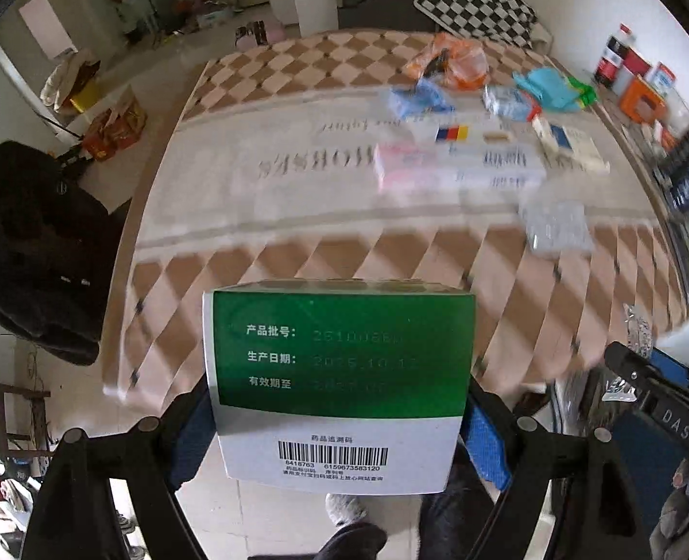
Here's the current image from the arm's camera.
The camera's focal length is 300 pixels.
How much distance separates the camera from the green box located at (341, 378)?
80 mm

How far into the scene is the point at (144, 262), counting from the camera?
348 mm

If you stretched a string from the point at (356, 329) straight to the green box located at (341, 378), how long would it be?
15 mm

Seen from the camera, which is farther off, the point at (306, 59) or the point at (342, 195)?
the point at (306, 59)

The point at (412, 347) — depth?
78 mm

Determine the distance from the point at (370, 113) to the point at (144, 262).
399 mm

